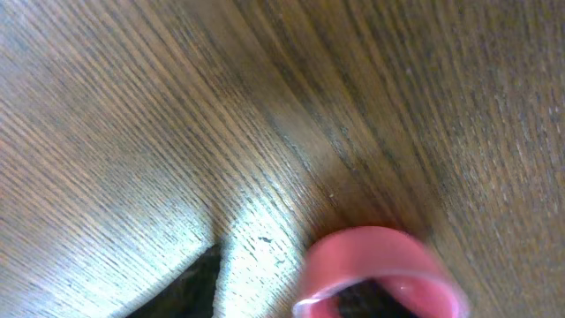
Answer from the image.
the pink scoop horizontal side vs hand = right
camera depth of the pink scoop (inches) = 3
